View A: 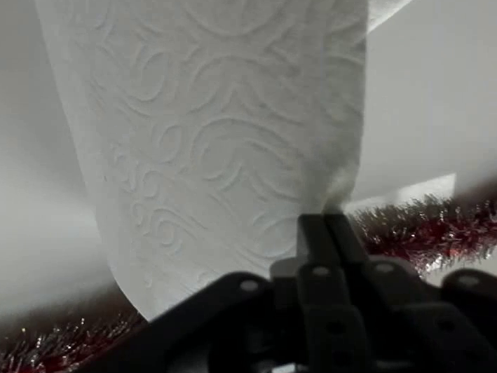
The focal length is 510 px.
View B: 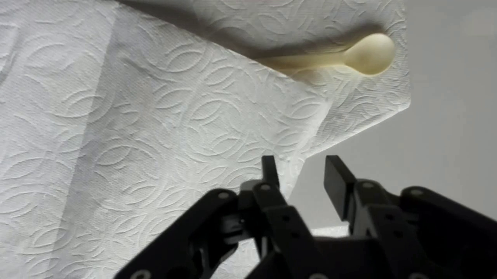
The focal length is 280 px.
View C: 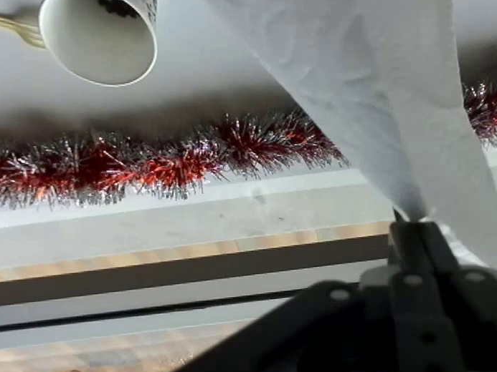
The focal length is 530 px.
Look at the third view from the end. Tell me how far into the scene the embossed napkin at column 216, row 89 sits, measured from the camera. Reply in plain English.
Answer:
0.154 metres or so.
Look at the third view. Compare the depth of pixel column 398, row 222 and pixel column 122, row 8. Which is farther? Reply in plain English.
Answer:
Pixel column 122, row 8 is deeper.
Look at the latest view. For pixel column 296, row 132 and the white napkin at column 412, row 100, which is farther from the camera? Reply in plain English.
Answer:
It would be pixel column 296, row 132.
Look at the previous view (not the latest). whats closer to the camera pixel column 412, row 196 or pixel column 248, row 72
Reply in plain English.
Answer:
Pixel column 412, row 196, by the look of it.
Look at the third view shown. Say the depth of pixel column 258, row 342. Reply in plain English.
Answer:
It's roughly 0.103 metres from the lens.
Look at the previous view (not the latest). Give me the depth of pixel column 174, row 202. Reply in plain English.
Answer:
Estimated at 0.242 metres.
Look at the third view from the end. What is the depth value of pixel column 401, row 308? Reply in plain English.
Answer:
It's 0.109 metres away.
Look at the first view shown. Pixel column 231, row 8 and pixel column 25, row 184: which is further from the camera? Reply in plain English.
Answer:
Pixel column 25, row 184 is further away.
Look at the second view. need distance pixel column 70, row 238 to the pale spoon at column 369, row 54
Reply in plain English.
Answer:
Roughly 0.290 metres.
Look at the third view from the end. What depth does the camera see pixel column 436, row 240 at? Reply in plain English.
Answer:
0.676 metres from the camera.
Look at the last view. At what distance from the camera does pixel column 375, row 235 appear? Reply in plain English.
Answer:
Its depth is about 0.761 metres.
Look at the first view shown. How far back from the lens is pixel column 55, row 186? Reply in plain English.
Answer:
Close to 0.440 metres.
